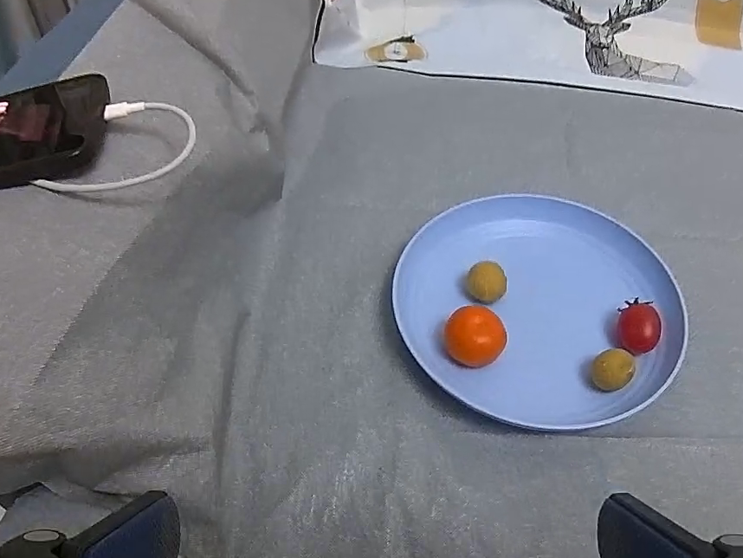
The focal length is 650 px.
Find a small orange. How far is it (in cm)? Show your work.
Pixel: (476, 336)
Edges: (451, 314), (495, 358)
Size in the image = sqrt((495 - 451)^2 + (358 - 314)^2) = 62 px
Physical size ≈ 3.8 cm
Depth = focal length * physical size / size in the image = 650 * 3.8 / 62 = 39.8 cm
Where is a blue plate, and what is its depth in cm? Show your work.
Pixel: (572, 266)
Edges: (399, 258), (679, 366)
Size in the image = sqrt((679 - 399)^2 + (366 - 258)^2) = 300 px
Physical size ≈ 19.6 cm
Depth = focal length * physical size / size in the image = 650 * 19.6 / 300 = 42.5 cm
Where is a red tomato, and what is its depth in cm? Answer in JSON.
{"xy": [639, 324], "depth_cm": 39.3}
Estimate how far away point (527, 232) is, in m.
0.462
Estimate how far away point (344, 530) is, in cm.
34.4
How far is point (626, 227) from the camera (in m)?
0.441
